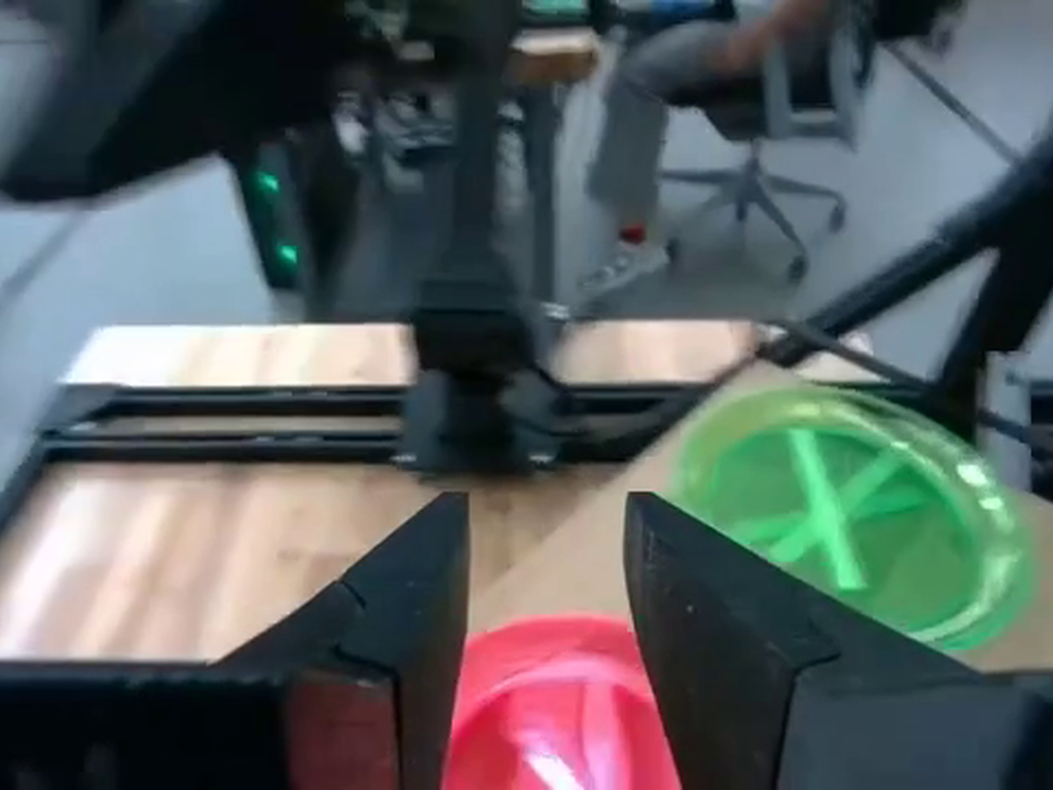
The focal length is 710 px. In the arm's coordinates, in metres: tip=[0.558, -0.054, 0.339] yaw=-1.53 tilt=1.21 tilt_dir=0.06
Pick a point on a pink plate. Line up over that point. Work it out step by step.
Pink plate: at (542, 685)
Going straight down, the gripper lands: below the image
Offset right in the image: about -0.002 m
Offset up in the image: about 0.070 m
Image right, in the arm's axes = (cos(yaw), sin(yaw)) = (cos(-1.53), sin(-1.53)) = (0.041, -0.999)
Image up, in the arm's axes = (-sin(yaw), cos(yaw)) = (0.999, 0.041)
Move = offset right * image right + offset up * image up = -0.002 * (0.041, -0.999) + 0.070 * (0.999, 0.041) = (0.070, 0.005) m
New position = tip + move = (0.558, -0.054) + (0.070, 0.005) = (0.628, -0.049) m
Length of the move = sqrt(0.070^2 + 0.005^2) = 0.070 m
Lined up already (within 0.02 m)? 0.070 >= 0.02, so no
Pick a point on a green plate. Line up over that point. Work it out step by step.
Green plate: at (843, 499)
Going straight down, the gripper lands: below the image
Offset right in the image: about 0.148 m
Offset up in the image: about 0.159 m
Image right, in the arm's axes = (cos(yaw), sin(yaw)) = (cos(-1.53), sin(-1.53)) = (0.041, -0.999)
Image up, in the arm's axes = (-sin(yaw), cos(yaw)) = (0.999, 0.041)
Move = offset right * image right + offset up * image up = 0.148 * (0.041, -0.999) + 0.159 * (0.999, 0.041) = (0.165, -0.141) m
New position = tip + move = (0.558, -0.054) + (0.165, -0.141) = (0.723, -0.195) m
Length of the move = sqrt(0.165^2 + (-0.141)^2) = 0.217 m
Lined up already (within 0.02 m)? 0.217 >= 0.02, so no
